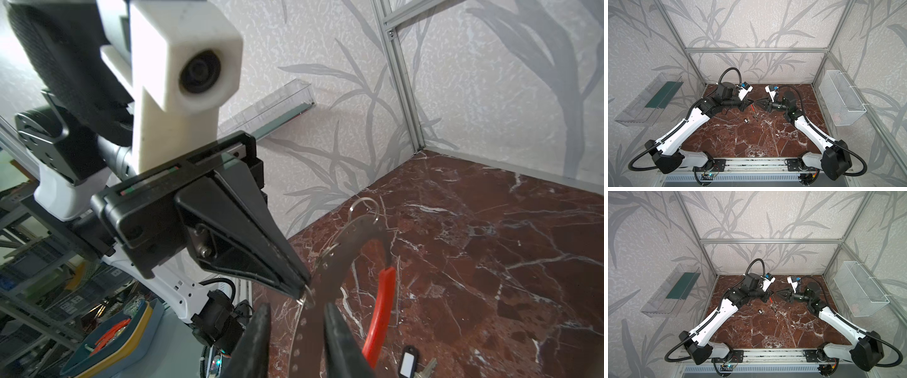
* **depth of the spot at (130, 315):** 27.0 inches
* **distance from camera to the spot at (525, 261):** 13.8 inches
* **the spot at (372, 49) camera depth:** 26.1 inches
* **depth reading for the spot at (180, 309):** 16.2 inches
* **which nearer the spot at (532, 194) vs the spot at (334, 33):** the spot at (532, 194)
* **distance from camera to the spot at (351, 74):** 26.6 inches
